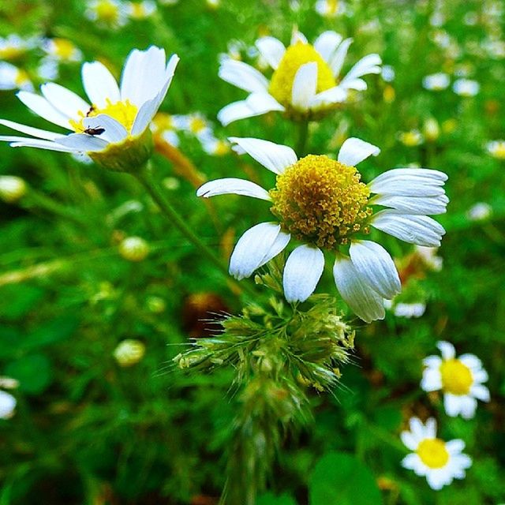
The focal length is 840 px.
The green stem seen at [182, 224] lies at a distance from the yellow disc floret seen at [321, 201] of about 17 millimeters.
